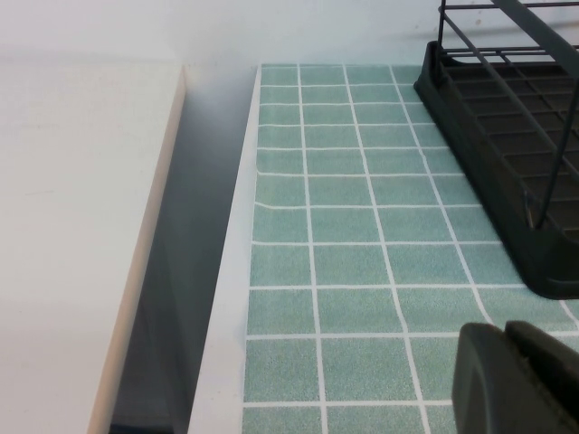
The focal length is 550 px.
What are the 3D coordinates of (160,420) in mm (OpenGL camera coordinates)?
(-256, -387, -1079)

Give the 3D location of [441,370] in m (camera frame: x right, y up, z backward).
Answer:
(0.084, -0.083, -0.311)

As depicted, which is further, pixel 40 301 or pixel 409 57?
pixel 409 57

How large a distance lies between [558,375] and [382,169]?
0.390m

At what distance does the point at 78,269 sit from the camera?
0.416m

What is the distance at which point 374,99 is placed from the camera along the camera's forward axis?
58.3 cm

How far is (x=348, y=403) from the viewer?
29.5 centimetres

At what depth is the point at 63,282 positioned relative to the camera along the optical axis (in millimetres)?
405

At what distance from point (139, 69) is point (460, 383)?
2.127 ft

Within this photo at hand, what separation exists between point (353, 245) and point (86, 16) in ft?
1.467

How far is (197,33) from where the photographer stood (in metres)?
0.642

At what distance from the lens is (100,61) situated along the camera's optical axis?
2.194ft

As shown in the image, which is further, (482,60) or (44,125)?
(44,125)

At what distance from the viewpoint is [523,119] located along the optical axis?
496mm

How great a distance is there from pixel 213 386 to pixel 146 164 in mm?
276

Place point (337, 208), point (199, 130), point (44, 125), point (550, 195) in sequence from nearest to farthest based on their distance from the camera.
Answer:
point (550, 195)
point (337, 208)
point (44, 125)
point (199, 130)

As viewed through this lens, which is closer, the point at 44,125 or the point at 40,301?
the point at 40,301

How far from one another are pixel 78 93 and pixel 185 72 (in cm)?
12.5

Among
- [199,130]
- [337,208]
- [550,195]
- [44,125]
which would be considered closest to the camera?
[550,195]

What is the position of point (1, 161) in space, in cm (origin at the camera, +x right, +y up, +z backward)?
(-27.3, 5.7, -52.2)

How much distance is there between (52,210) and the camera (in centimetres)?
46.8

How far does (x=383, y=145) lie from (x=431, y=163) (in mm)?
49

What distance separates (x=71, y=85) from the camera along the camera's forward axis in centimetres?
64.6
